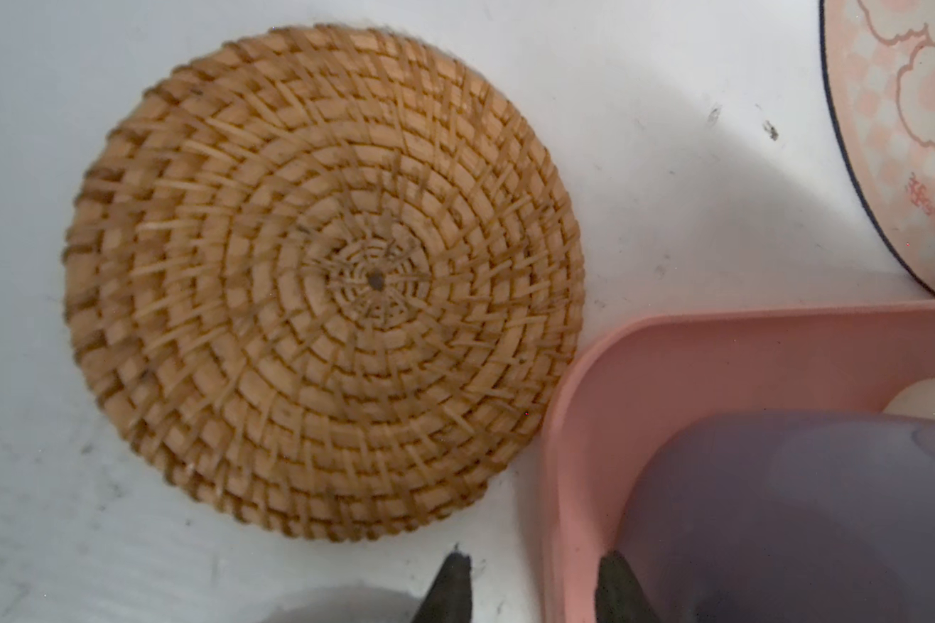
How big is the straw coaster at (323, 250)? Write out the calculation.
True size ≈ 10.9 cm
Edges: (213, 504), (434, 49)
Size in pixels = √((434 − 213)² + (504 − 49)²) = 506 px
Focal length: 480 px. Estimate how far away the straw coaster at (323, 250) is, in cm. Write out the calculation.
Depth = focal length × true size ÷ size in pixels = 480 × 10.9 ÷ 506 = 10.3 cm
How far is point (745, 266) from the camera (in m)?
0.154
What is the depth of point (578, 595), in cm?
12.5
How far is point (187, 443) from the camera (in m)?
0.098
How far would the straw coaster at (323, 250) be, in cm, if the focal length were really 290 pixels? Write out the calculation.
Depth = focal length × true size ÷ size in pixels = 290 × 10.9 ÷ 506 = 6.2 cm
